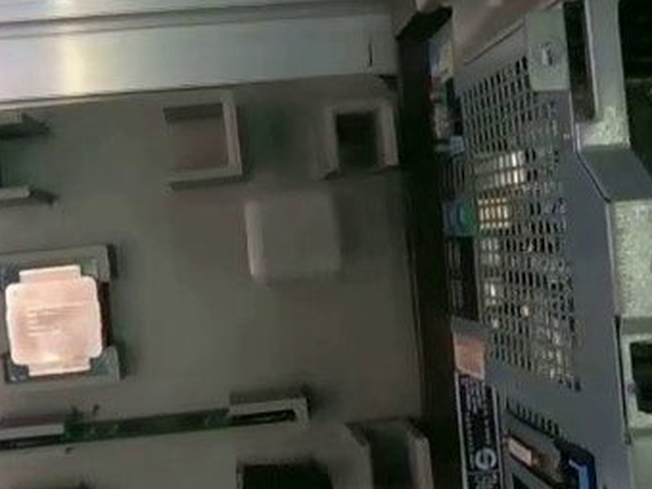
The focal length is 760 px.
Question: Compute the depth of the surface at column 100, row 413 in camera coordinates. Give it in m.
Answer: 0.358 m.

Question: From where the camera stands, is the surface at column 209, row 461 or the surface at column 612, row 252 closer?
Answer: The surface at column 612, row 252.

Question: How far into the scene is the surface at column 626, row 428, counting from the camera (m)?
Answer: 0.222 m.

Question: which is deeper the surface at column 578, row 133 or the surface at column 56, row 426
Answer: The surface at column 56, row 426.

